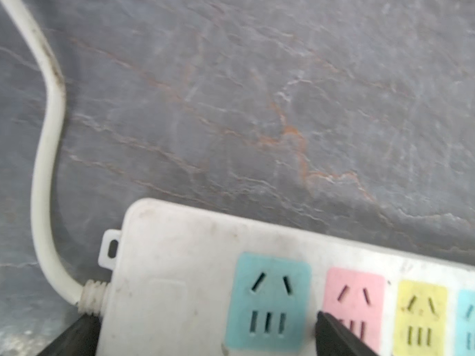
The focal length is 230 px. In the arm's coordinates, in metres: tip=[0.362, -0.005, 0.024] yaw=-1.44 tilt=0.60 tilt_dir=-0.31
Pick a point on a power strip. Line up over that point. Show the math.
Power strip: pixel (222, 284)
Spot straight below the gripper: (207, 320)
Error right in the image ≈ 0.003 m
Error up in the image ≈ 0.017 m
Image right, in the arm's axes = (cos(yaw), sin(yaw)) = (cos(-1.44), sin(-1.44)) = (0.130, -0.991)
Image up, in the arm's axes = (-sin(yaw), cos(yaw)) = (0.991, 0.130)
Move = error right × image right + error up × image up = 0.003 × (0.130, -0.991) + 0.017 × (0.991, 0.130) = (0.017, -0.001) m
Target = tip + move = (0.362, -0.005) + (0.017, -0.001) = (0.379, -0.006) m
Distance to move = √(0.017² + (-0.001)²) = 0.017 m
Already lined up (within 0.02 m)? 0.017 < 0.02, so yes
